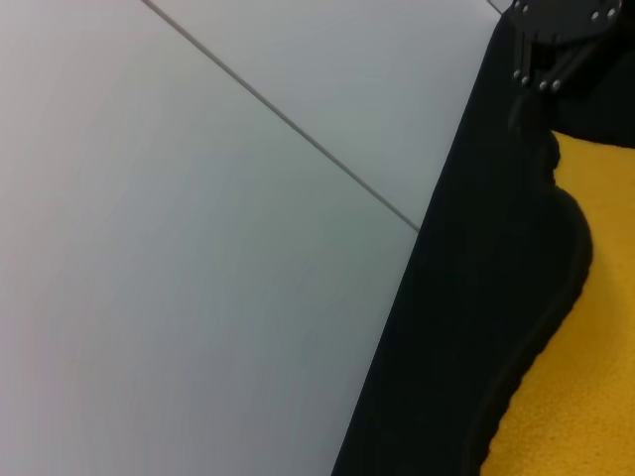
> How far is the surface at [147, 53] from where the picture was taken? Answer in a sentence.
I'd say 44.4 centimetres.
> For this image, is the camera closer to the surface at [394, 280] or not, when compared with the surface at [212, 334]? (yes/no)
no
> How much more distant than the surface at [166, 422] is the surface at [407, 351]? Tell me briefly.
Looks like 6.9 centimetres.
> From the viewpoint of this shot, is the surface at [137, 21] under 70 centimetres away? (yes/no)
yes
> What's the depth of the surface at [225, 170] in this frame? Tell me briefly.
About 43.8 centimetres from the camera.
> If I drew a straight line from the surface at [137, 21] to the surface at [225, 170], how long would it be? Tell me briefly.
Best guess: 12.9 centimetres.
